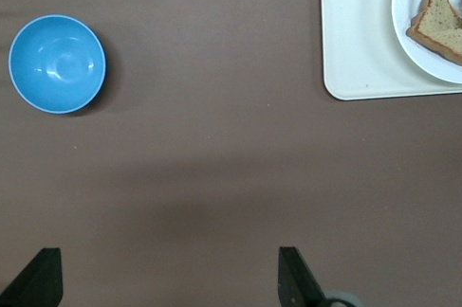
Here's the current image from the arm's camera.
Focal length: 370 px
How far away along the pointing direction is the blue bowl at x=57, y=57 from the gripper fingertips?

around 383 millimeters

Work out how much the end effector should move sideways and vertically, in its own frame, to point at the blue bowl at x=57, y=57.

191 millimeters left, 115 millimeters up

